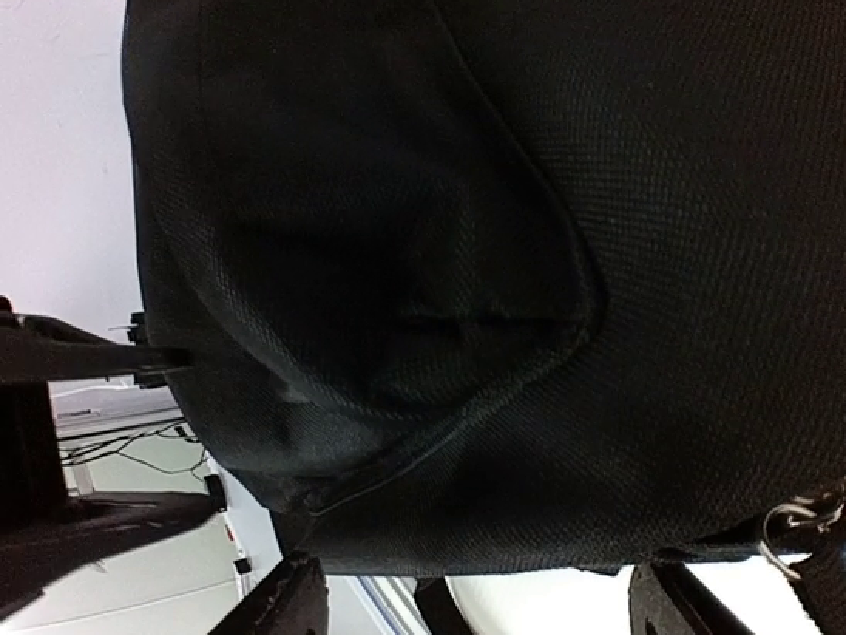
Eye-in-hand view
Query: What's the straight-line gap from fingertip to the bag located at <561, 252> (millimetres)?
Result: 62 millimetres away.
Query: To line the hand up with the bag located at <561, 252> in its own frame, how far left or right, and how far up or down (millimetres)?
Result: You'd move 10 millimetres to the right and 59 millimetres up.
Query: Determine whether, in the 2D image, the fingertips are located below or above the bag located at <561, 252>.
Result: In the 2D image, the fingertips are below the bag located at <561, 252>.
